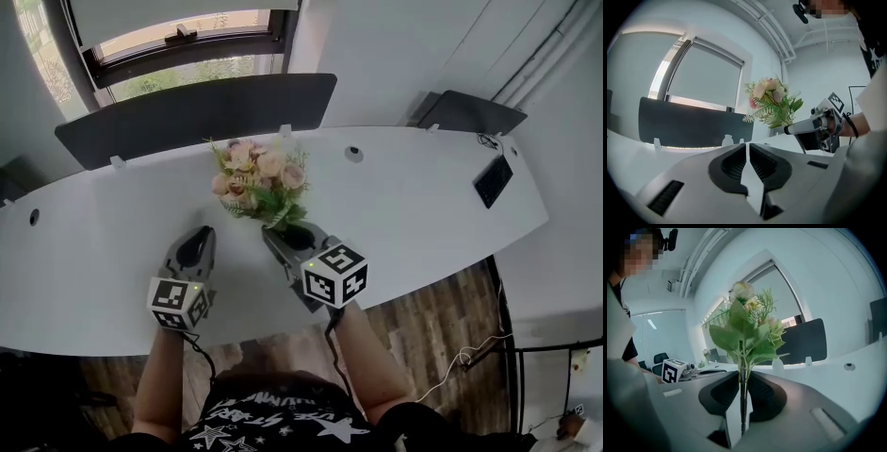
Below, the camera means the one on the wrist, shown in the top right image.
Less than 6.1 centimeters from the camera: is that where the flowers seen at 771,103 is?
no
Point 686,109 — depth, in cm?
26
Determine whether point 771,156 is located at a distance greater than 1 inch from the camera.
yes
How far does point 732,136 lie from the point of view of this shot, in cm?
44
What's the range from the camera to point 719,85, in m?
0.64
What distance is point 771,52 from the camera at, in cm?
110
